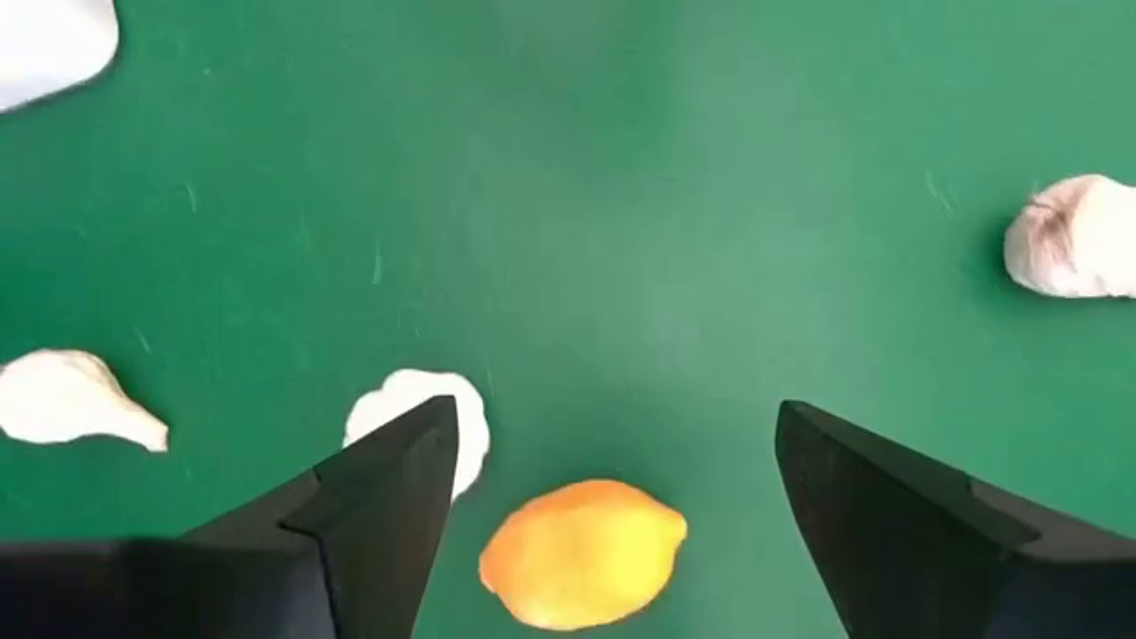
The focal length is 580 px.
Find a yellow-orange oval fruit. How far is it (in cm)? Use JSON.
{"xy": [577, 556], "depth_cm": 20.0}
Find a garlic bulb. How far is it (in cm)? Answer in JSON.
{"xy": [1071, 236], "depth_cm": 20.5}
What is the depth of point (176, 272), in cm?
27.7
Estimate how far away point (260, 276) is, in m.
0.273
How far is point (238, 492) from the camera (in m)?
0.261
